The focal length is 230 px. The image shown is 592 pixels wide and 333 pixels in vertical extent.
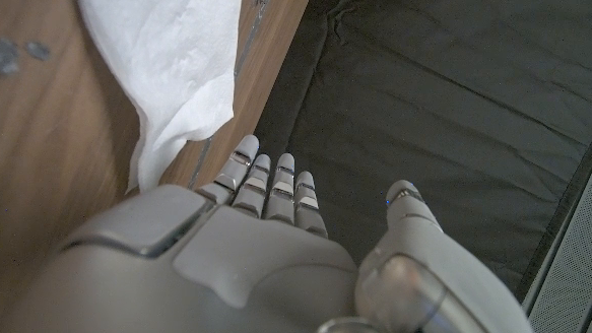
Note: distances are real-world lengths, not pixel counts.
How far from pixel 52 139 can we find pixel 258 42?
0.271 meters

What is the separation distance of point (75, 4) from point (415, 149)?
618 millimetres

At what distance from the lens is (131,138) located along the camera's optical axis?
0.156 m

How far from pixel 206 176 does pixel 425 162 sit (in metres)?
0.522

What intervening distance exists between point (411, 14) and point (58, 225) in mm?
695

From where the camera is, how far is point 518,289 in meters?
0.610

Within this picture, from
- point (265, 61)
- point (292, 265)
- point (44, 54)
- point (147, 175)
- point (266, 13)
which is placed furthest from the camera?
point (265, 61)

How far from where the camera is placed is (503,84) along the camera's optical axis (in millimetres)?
564

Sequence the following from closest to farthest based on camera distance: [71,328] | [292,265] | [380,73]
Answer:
[71,328]
[292,265]
[380,73]

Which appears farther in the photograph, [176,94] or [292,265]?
[176,94]

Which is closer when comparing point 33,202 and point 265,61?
point 33,202

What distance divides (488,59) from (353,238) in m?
0.534

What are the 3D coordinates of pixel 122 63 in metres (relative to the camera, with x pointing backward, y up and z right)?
(-0.111, 0.046, -0.084)

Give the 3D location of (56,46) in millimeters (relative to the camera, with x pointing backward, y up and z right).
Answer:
(-93, 45, -96)

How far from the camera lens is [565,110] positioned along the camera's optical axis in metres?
0.573

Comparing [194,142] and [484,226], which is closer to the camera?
[194,142]

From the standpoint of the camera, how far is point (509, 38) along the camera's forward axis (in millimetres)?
556

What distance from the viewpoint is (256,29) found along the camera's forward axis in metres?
0.297

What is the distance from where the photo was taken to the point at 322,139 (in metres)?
0.562

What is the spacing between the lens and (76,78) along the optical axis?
0.347 feet

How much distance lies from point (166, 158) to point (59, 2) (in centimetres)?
11.3

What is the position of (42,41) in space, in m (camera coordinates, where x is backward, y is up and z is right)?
(-0.088, 0.044, -0.097)

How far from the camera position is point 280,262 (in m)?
0.064
